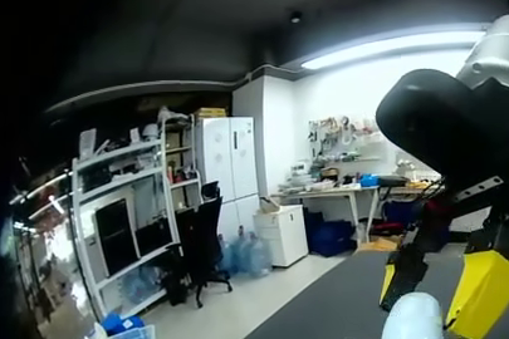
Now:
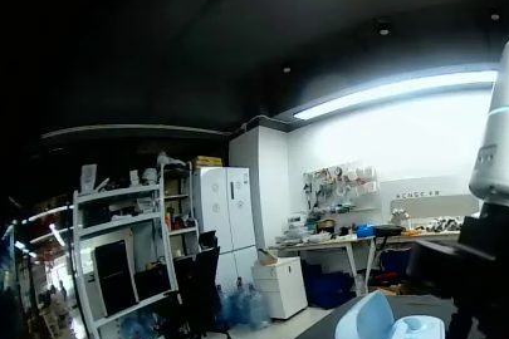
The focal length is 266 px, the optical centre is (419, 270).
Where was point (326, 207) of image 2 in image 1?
[330, 156]
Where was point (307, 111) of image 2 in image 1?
[315, 60]
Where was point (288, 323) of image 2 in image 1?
[288, 271]
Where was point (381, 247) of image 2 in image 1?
[384, 197]
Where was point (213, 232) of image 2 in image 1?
[215, 183]
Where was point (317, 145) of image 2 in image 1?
[324, 93]
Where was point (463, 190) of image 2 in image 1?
hidden
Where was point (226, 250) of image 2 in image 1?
[228, 199]
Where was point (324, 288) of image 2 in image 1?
[325, 236]
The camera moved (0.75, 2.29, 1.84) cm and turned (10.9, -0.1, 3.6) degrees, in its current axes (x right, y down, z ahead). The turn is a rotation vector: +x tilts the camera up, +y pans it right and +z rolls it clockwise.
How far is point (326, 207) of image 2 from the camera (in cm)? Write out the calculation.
Same point in image 1: (330, 156)
Lens distortion: too large to triangulate
Depth by eye ≈ 342.4 cm
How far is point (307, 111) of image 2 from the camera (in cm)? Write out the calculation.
Same point in image 1: (315, 60)
Lens distortion: too large to triangulate
Depth by eye ≈ 272.0 cm
